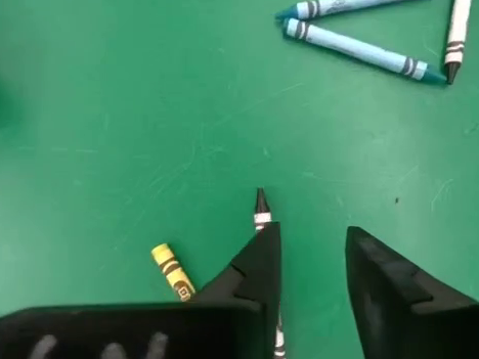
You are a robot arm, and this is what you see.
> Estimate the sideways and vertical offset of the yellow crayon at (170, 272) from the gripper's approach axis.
left 68 mm / down 45 mm
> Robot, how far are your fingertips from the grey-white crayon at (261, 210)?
67 mm
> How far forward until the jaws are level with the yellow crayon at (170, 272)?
45 mm
